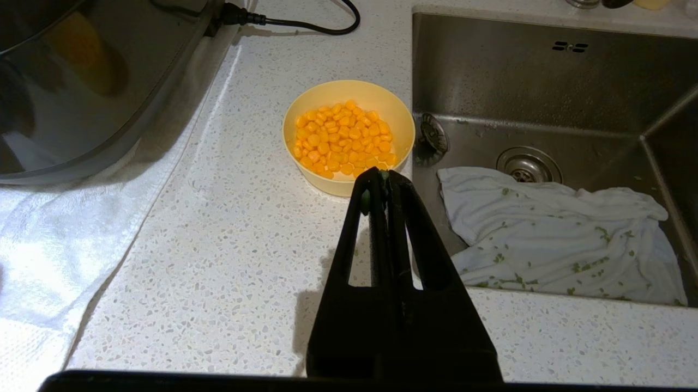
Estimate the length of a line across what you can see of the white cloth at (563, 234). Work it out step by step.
Real span ≈ 36.4 cm
Opposite edges: (450, 224), (671, 245)
Span in pixels = √((671 − 450)² + (245 − 224)²) = 222 px
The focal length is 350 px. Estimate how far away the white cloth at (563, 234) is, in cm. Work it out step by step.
Distance = focal length × real span ÷ span in pixels = 350 × 36.4 ÷ 222 = 57.4 cm
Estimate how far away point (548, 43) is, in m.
0.523
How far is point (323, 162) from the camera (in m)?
0.331
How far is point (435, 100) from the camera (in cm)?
62.6
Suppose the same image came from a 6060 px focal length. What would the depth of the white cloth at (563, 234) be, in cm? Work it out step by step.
Distance = focal length × real span ÷ span in pixels = 6060 × 36.4 ÷ 222 = 993.6 cm
